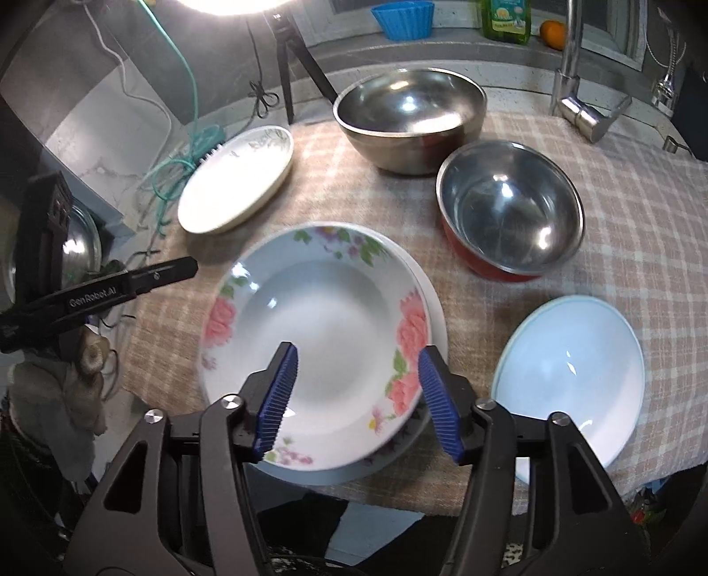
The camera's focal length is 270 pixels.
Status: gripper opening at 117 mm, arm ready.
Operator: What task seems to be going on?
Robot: A gripper seems to be handling or stacking dishes on a cloth-covered surface.
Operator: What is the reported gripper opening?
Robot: 117 mm
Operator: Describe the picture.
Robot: A two-fingered gripper reaches over floral plates on a checked cloth, with metal and white bowls around them and a tap behind.
Operator: the depth at the steel bowl at [409, 117]? Report lengths in meters.
Robot: 0.263
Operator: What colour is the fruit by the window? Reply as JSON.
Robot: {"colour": "orange"}
Operator: Estimate the distance that separates the spot at [318, 328] and the steel bowl at [409, 117]. Report lengths in meters.
Robot: 0.244
